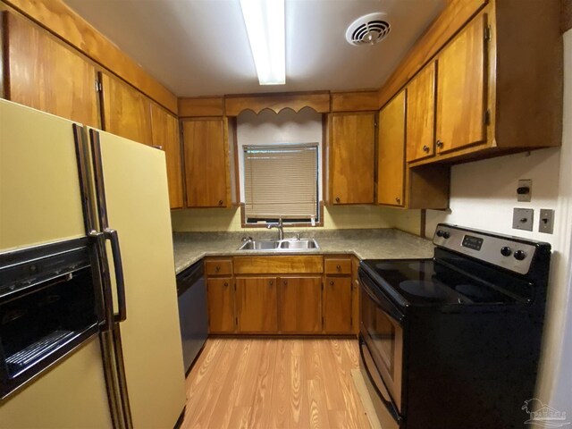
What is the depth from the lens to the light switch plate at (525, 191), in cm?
108.8
